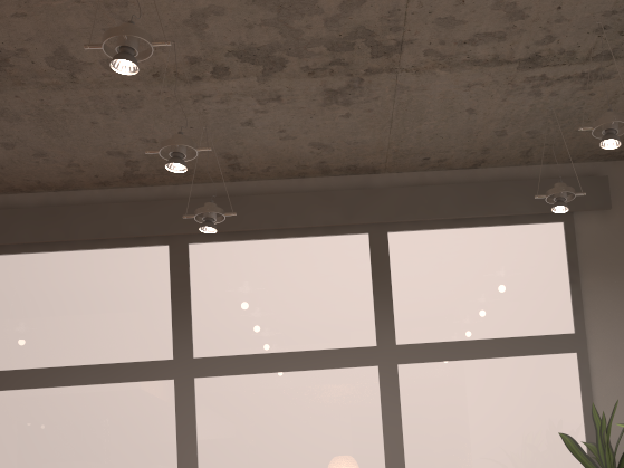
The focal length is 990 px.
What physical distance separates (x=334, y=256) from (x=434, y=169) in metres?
0.70

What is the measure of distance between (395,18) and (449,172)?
1750 millimetres

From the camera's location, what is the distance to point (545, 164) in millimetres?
5171

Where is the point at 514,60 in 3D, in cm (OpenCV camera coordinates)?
(80, -68, 391)

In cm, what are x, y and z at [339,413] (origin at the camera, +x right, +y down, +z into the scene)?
(14, 90, 486)

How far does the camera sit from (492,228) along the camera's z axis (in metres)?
5.09

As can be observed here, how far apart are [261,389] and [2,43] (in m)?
2.10

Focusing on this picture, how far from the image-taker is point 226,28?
3557 mm

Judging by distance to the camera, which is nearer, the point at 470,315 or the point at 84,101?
the point at 84,101

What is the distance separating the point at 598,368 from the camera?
4887 millimetres

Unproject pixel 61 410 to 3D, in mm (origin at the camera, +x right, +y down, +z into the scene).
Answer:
(-1232, 873, 4910)

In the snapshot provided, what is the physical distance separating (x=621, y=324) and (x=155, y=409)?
2397 mm

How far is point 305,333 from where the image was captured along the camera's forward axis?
497cm

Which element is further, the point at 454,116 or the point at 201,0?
the point at 454,116

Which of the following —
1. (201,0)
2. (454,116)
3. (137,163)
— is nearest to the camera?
(201,0)

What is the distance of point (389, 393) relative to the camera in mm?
4873

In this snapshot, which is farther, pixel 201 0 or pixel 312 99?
pixel 312 99

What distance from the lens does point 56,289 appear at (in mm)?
5067

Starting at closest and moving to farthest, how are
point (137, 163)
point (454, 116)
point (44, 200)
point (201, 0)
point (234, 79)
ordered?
point (201, 0) < point (234, 79) < point (454, 116) < point (137, 163) < point (44, 200)

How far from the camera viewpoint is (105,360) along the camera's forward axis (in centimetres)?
497

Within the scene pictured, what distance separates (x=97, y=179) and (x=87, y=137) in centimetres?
57

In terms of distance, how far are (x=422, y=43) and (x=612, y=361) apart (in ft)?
6.91

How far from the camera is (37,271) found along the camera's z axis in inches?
201
